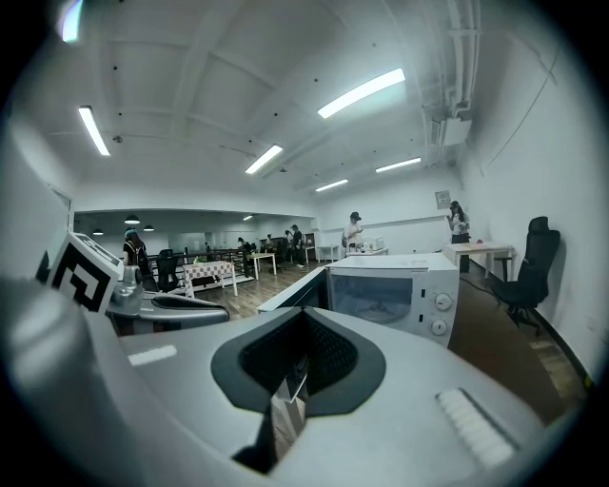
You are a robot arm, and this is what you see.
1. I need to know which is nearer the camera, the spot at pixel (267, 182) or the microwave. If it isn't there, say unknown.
The microwave.
